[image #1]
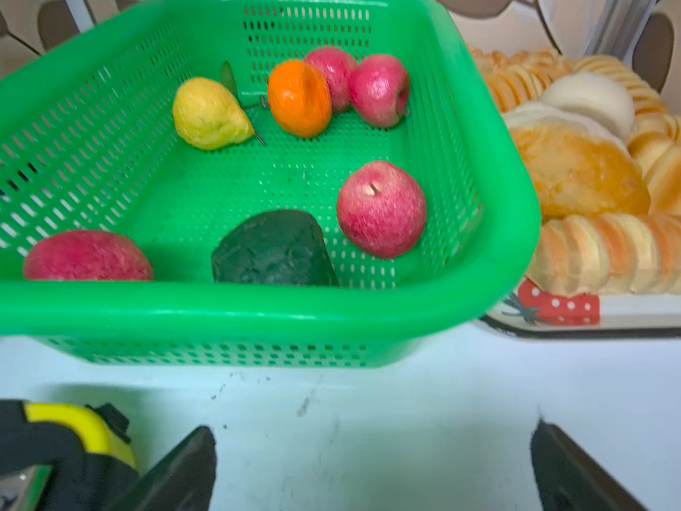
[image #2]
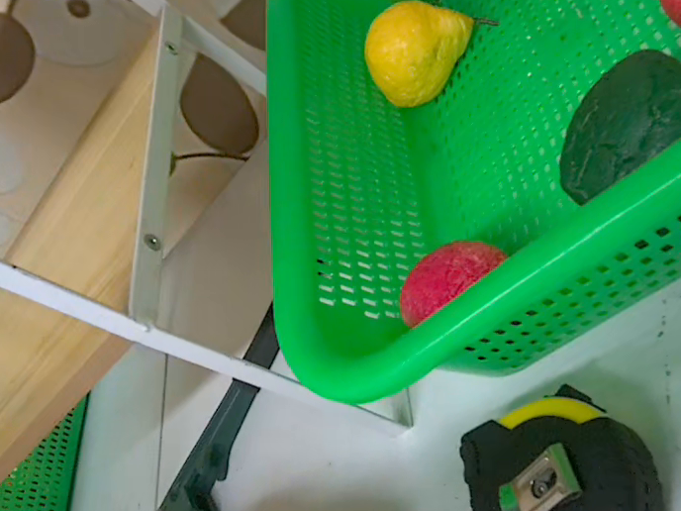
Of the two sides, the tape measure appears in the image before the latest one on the left.
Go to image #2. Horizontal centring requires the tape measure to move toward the left.
